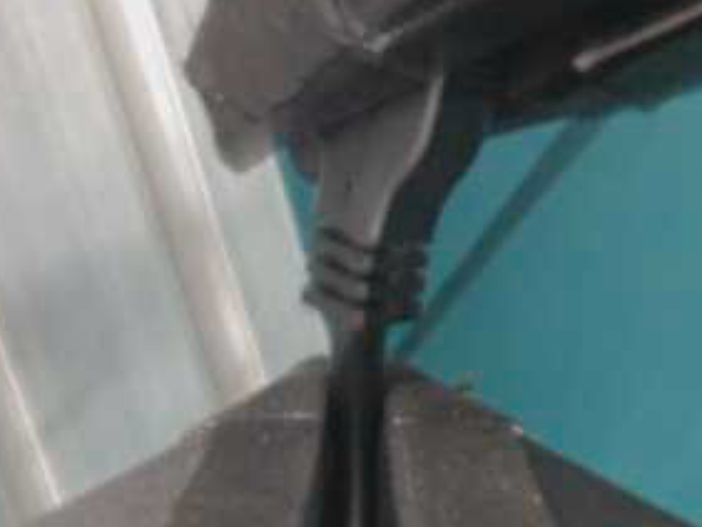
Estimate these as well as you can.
In this picture, how far from the camera is the spot at (x=446, y=463) (inches)? 4.6
please estimate depth for the spot at (x=247, y=456)
Give it in inches. 4.8
From the camera, how far is the spot at (x=374, y=215) (inches)? 5.8
Checking: how far is the spot at (x=526, y=411) from my camera right now (inches)? 10.3
Is the spot at (x=153, y=302) nearer to the camera than the spot at (x=693, y=421), or the other way round? spot at (x=153, y=302)
Would you say the spot at (x=207, y=371) sits under 20 in away from the camera? True or false? true
